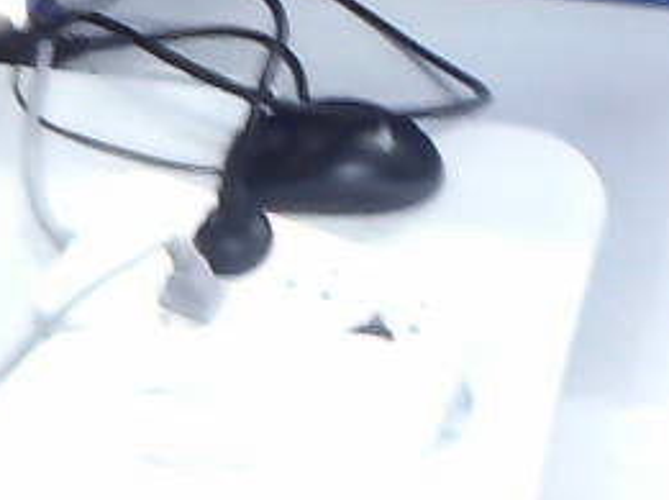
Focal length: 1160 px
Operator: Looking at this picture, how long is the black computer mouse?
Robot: 104mm.
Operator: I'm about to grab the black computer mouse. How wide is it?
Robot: 56mm.
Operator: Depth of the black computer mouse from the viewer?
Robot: 568mm.
